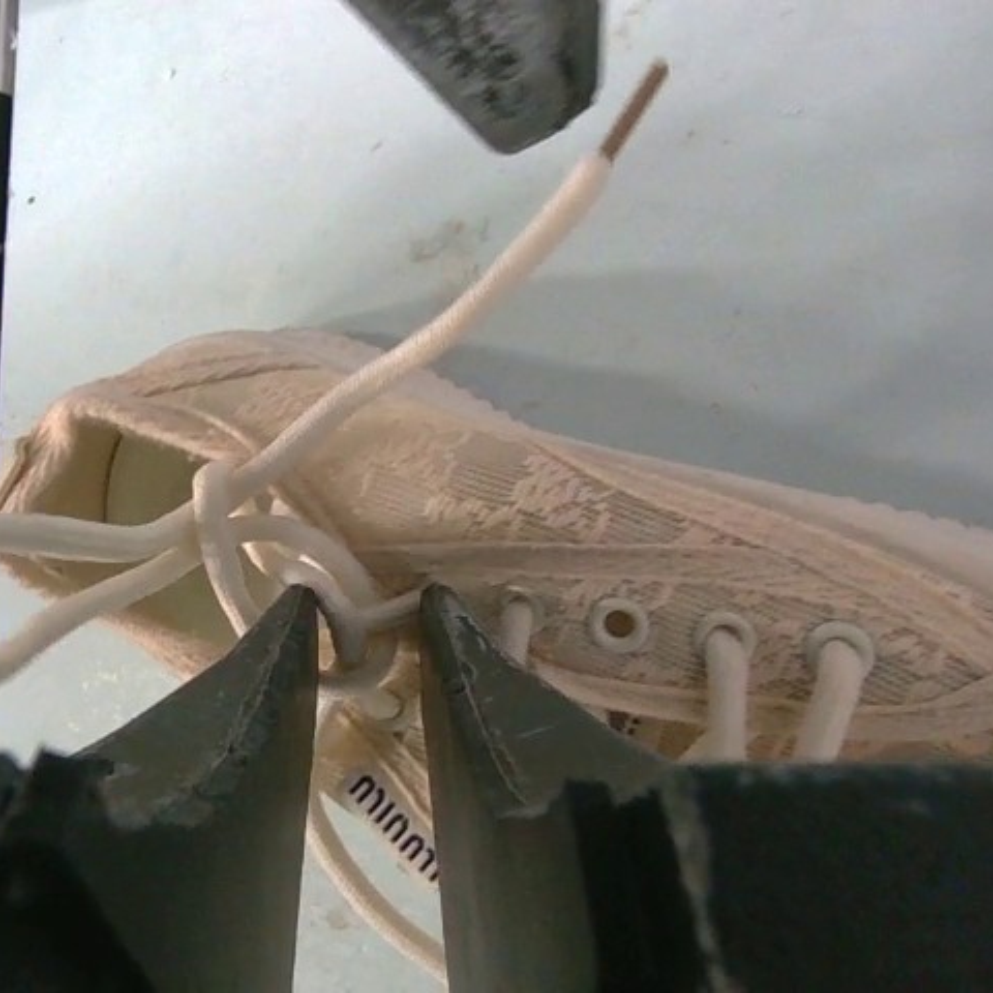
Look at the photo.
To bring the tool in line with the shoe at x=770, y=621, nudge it right.
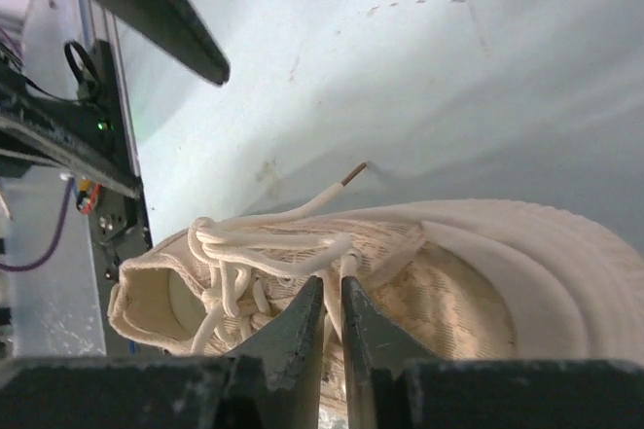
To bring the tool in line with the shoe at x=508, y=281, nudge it right.
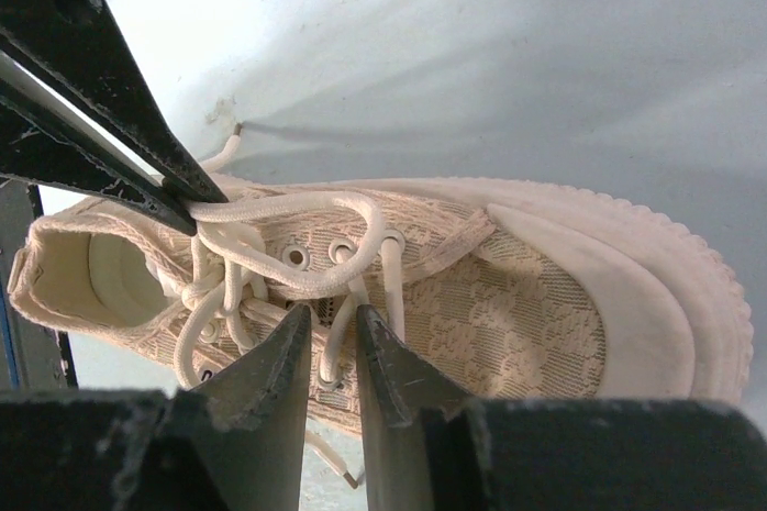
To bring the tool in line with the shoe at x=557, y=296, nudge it right.
